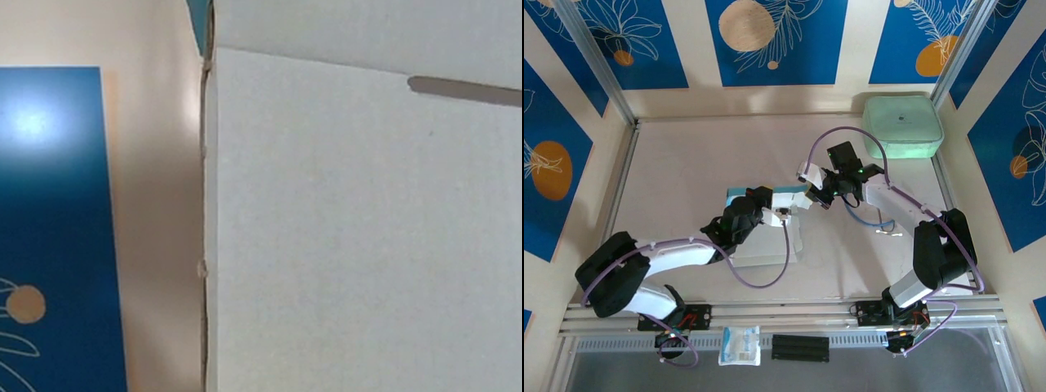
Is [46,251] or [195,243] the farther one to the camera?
[195,243]

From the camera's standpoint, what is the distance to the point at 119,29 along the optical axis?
0.57 metres

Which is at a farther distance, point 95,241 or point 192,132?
point 192,132

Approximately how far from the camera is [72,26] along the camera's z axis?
55.8 cm

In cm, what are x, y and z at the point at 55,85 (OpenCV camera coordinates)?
(-20.1, -10.8, 54.4)

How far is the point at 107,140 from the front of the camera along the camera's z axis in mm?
553

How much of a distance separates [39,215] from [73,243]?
0.136 ft

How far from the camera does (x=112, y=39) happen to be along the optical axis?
22.40 inches

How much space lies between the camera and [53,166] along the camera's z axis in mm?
533

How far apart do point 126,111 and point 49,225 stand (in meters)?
0.14

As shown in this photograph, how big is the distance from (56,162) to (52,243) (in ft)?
0.26

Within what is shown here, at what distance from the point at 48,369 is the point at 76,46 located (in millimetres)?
315

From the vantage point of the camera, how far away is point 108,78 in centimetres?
56.2

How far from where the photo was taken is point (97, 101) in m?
0.56

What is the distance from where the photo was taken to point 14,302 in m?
0.50

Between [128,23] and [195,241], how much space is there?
0.757ft

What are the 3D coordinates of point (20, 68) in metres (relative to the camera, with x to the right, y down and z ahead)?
(-0.231, -0.123, 0.535)

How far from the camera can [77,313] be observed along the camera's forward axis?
522 mm

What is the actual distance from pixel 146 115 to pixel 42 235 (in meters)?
0.16

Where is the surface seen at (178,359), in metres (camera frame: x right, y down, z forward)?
(-0.082, 0.163, 0.546)

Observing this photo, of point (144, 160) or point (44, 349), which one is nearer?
point (44, 349)
